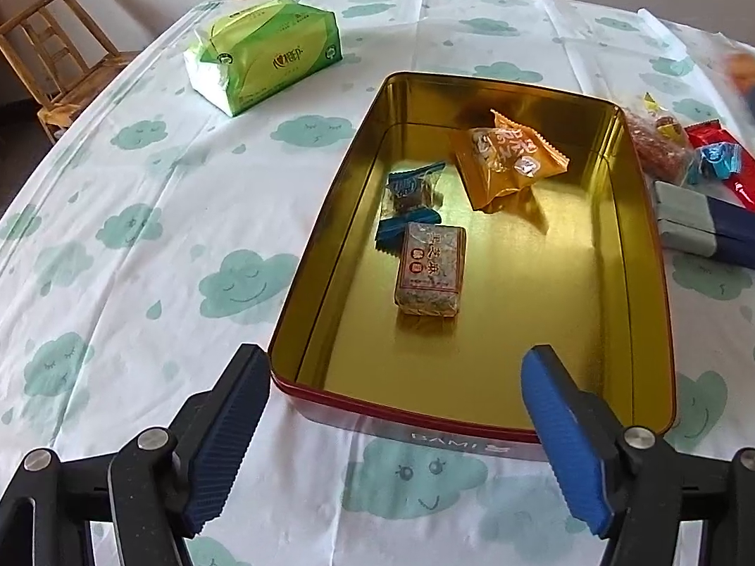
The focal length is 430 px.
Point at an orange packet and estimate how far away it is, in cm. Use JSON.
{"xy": [501, 159], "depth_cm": 27.7}
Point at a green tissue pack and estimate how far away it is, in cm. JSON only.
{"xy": [258, 51], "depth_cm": 35.2}
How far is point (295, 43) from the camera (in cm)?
36.6
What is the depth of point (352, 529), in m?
0.165
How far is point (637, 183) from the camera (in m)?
0.235
